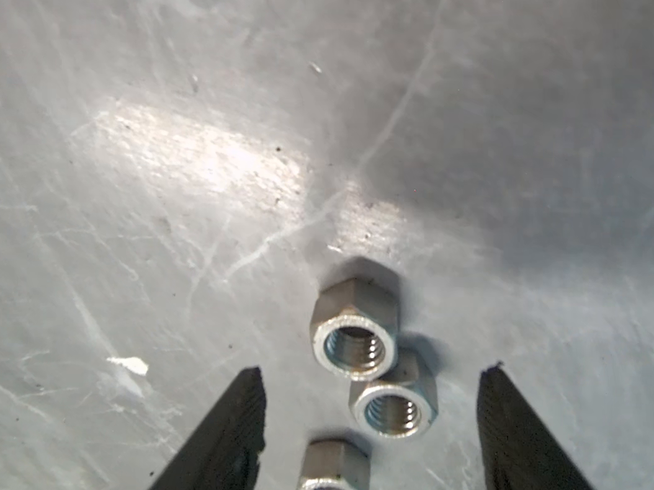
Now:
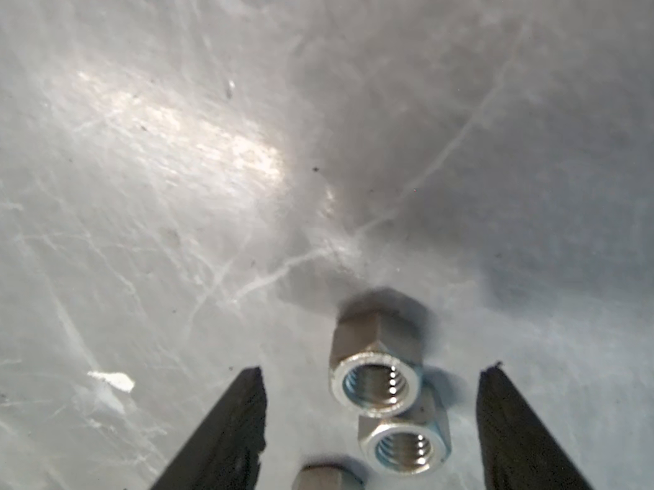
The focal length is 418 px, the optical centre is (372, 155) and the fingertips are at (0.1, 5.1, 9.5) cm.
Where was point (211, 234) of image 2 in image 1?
[196, 218]
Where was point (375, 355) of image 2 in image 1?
[349, 318]
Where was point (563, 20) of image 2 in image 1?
out of view
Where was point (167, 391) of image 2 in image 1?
[177, 372]
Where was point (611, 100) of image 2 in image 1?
[537, 55]
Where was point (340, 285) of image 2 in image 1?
[317, 258]
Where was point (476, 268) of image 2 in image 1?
[439, 230]
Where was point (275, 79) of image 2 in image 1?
[232, 70]
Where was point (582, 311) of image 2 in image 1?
[550, 266]
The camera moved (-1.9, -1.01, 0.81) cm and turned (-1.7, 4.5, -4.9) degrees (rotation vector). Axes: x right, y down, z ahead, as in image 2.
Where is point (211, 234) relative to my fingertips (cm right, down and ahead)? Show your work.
Same point in image 1: (196, 218)
Lens distortion: small
Corrected for the turn = (196, 218) rotated by (1.7, -4.5, 4.9) degrees = (152, 190)
Parallax in x = 152 - 211 = -59 px
Pixels from centre = 152 - 372 = -220 px
Depth = (focal length · move right - pixels from centre · move ahead) / parallax = (418 · (-1.9) - (-220) · 0.81) / (-59) = (-794.2 - (-178.2)) / (-59) = -616 / (-59) = 10.4 cm
Right of the camera = (x - centre x) · depth / focal length = (211 - 372) · 10.4 / 418 = -4.0 cm
Down from the camera = (y - centre y) · depth / focal length = (234 - 155) · 10.4 / 418 = 2.0 cm
From the fingertips = (right, down, depth) - fingertips = (-4.0, 2.0, 10.4) - (0.1, 5.1, 9.5) = (-4.1, -3.1, 0.9) cm
Between the fingers? no
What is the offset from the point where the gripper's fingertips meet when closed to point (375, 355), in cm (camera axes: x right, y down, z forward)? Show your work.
Same point in image 1: (349, 318)
Lens distortion: small
Corrected for the turn = (349, 318) rotated by (1.7, -4.5, 4.9) degrees = (303, 301)
Parallax in x = 303 - 375 = -72 px
Pixels from centre = 303 - 372 = -69 px
Depth = (focal length · move right - pixels from centre · move ahead) / parallax = (418 · (-1.9) - (-69) · 0.81) / (-72) = (-794.2 - (-55.89)) / (-72) = -738.31 / (-72) = 10.3 cm
Right of the camera ≈ 0.1 cm
Down from the camera ≈ 4.6 cm
From the fingertips = (right, down, depth) - fingertips = (0.1, 4.6, 10.3) - (0.1, 5.1, 9.5) = (0.0, -0.5, 0.8) cm
Between the fingers? maybe
